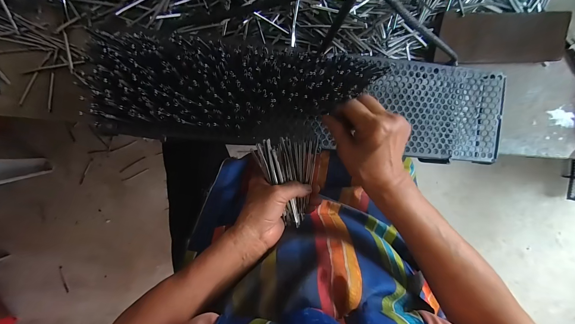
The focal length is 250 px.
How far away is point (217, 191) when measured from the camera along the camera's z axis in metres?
0.454

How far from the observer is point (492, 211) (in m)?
1.081

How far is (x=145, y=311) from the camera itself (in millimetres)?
275

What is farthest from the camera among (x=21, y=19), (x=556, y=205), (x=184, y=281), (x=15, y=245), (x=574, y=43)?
(x=556, y=205)

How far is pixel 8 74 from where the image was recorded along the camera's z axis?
15.60 inches

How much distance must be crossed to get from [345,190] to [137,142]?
783mm

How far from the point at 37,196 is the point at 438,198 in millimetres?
1538

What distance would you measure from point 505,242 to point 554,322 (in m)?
0.480

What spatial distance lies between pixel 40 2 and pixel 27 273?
97.8 centimetres

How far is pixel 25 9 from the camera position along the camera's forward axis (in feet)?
1.276

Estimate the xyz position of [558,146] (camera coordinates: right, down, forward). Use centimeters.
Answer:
(54.8, -3.2, 49.7)

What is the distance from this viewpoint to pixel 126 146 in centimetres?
88.6

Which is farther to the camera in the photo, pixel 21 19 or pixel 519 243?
pixel 519 243

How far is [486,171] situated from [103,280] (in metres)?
1.570

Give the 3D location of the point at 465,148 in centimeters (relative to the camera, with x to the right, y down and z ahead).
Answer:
(28.7, -2.1, 39.7)

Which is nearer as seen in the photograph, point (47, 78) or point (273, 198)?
point (273, 198)

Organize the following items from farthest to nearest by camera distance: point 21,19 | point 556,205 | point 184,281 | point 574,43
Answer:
point 556,205, point 574,43, point 21,19, point 184,281

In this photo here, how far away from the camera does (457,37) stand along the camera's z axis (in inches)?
17.78

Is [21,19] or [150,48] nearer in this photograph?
[150,48]

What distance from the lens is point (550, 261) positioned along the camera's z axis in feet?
3.701

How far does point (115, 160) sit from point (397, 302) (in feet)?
3.234

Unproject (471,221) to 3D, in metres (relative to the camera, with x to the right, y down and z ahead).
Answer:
(0.803, 0.262, 1.076)

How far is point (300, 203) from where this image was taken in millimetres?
351
